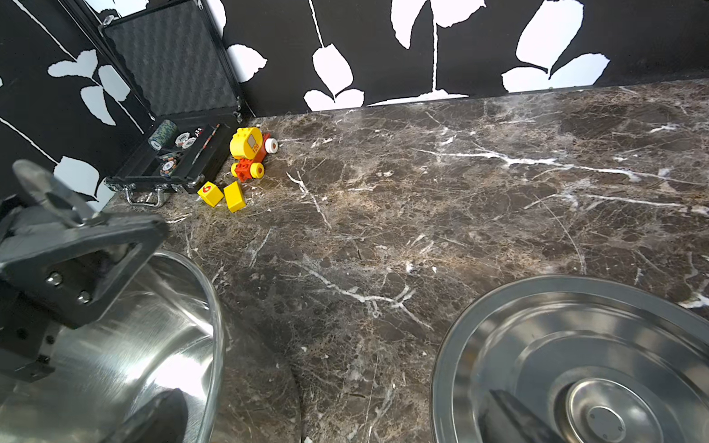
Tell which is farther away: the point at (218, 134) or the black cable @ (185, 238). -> Not in the image
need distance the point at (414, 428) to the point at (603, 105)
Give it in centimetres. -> 47.7 cm
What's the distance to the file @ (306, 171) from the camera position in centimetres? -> File not visible
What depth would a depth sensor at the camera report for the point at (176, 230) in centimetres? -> 52.0 cm
